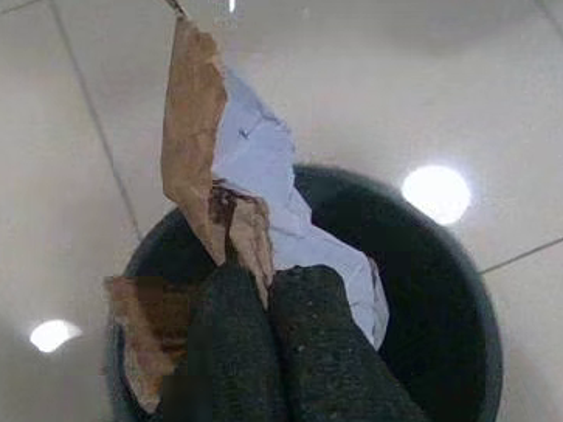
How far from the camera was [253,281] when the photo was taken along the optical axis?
8.3 centimetres

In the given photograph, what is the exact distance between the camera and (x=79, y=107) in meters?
0.736

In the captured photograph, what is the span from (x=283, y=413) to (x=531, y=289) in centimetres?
65.4

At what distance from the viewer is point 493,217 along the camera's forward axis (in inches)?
27.35

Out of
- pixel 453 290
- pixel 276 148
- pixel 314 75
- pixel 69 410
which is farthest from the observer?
pixel 314 75

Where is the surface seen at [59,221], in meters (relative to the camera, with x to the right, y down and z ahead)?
(-0.246, 0.011, 0.681)

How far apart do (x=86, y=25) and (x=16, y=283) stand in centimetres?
33.8

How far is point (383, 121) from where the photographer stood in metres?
0.736

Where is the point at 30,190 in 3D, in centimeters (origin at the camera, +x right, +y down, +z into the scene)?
(-28.5, -2.4, 69.4)

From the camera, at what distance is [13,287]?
65.0 centimetres

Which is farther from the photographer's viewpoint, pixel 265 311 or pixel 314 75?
pixel 314 75

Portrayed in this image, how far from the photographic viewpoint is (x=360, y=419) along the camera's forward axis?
6.1cm

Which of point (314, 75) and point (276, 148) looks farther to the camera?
point (314, 75)

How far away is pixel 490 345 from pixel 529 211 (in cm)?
34.6

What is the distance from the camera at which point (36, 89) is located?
0.745 meters

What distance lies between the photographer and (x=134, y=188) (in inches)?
27.48

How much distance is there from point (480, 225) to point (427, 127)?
0.415 feet

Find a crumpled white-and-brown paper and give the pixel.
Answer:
[210, 159]
